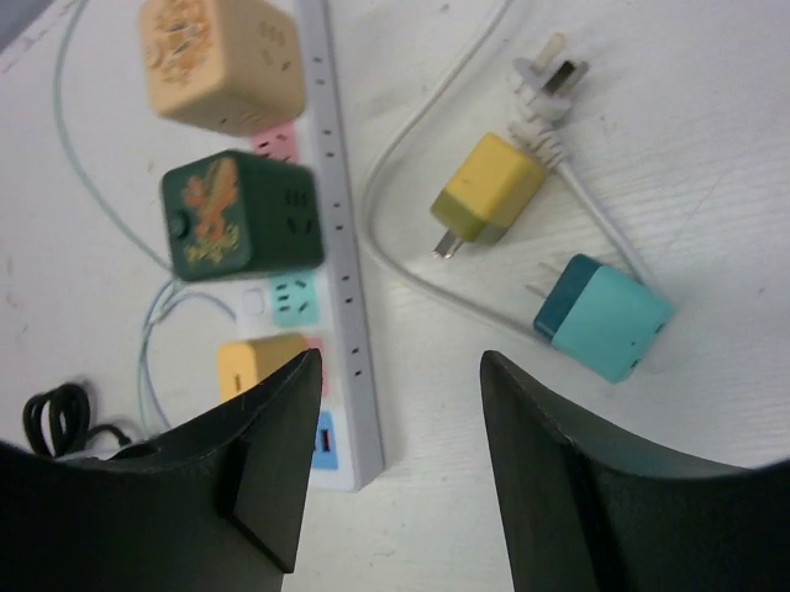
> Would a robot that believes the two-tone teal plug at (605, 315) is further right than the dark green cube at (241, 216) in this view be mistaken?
no
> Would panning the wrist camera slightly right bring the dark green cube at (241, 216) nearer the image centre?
no
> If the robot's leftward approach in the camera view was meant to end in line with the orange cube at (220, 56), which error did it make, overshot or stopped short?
stopped short
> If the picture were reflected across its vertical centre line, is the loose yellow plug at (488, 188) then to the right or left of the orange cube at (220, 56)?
left
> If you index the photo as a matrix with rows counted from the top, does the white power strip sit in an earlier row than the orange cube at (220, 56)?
no
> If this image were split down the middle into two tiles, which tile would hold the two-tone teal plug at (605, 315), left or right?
right
